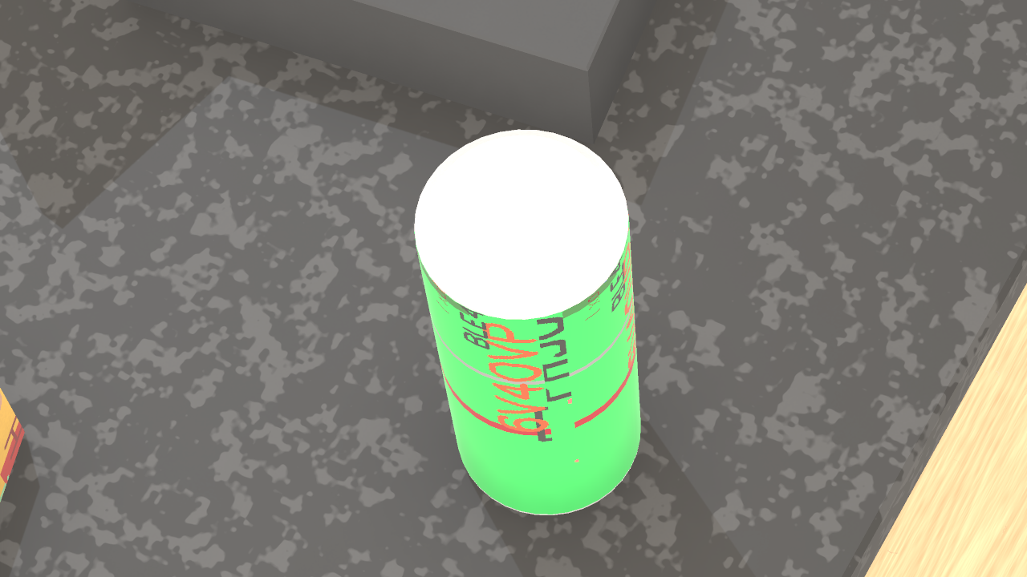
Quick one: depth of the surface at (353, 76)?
Somewhere near 83.8 cm.

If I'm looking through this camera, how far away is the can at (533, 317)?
65.0 cm, roughly.

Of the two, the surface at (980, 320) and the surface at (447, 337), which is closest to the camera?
The surface at (447, 337) is closest.

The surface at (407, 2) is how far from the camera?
79.6 cm from the camera.

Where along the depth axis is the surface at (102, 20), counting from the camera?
The depth is 85.4 cm.

